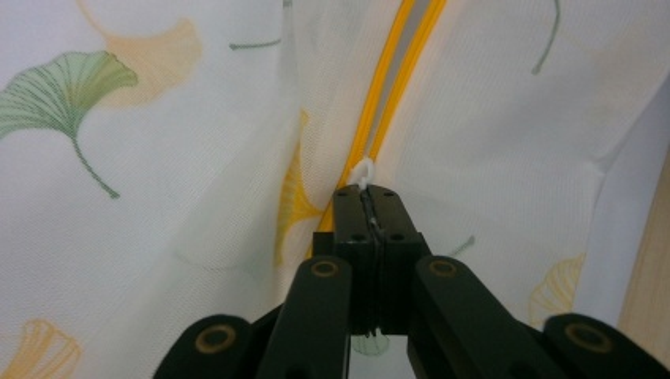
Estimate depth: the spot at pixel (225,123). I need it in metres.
About 0.134 metres
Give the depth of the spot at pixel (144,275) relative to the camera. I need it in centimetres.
About 11.4 centimetres
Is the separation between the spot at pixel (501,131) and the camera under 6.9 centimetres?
No
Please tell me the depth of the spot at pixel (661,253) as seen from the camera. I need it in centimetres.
About 16.2 centimetres
